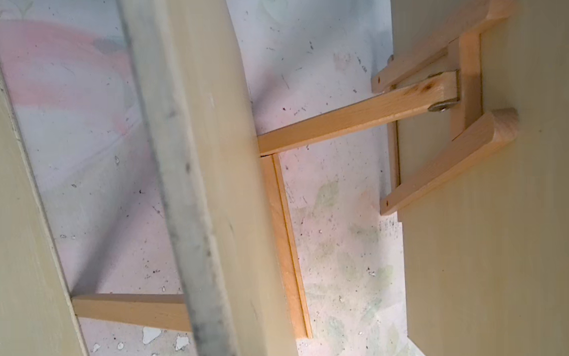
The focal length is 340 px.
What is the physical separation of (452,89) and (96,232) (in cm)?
33.7

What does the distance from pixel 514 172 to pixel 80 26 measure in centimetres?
39.3

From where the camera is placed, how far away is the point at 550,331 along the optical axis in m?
0.184

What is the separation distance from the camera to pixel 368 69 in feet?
1.609

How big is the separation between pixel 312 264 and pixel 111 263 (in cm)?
23.6

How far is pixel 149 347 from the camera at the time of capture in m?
0.337

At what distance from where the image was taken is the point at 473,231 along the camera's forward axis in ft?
0.854

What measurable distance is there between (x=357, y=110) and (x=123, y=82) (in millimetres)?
243

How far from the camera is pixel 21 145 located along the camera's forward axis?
12.38 inches

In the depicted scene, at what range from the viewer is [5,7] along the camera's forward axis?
331 millimetres

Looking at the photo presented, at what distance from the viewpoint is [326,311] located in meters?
0.428

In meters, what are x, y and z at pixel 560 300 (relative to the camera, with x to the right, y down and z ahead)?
(0.148, 0.062, 0.178)

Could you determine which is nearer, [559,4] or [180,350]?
[559,4]

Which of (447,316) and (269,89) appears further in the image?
(269,89)

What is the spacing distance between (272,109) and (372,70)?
15.9 cm

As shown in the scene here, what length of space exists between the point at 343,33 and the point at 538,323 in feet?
1.270

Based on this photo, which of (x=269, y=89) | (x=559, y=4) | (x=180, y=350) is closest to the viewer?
(x=559, y=4)

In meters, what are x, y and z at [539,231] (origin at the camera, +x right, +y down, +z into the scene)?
(0.143, 0.029, 0.192)

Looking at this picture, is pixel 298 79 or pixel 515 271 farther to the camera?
pixel 298 79

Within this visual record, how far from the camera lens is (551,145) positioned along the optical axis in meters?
0.184

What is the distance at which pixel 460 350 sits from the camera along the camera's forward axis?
0.283 metres

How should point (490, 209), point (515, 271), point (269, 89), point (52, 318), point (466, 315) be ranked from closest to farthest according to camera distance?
point (515, 271), point (490, 209), point (466, 315), point (52, 318), point (269, 89)

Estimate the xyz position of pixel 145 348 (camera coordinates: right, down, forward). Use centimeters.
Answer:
(-15.1, 17.2, 33.5)
